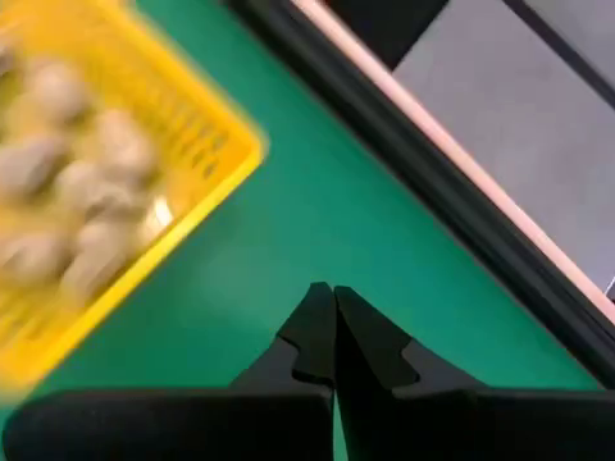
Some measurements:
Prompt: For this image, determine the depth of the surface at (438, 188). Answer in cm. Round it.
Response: About 21 cm from the camera.

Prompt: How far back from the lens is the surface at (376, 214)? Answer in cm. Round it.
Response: It's 21 cm away.

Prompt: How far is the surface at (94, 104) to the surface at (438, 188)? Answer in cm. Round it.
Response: The distance is about 17 cm.

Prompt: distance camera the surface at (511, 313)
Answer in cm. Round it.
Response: It's 21 cm away.

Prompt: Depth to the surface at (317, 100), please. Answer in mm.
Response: Looks like 217 mm.

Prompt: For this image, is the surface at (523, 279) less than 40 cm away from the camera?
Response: yes

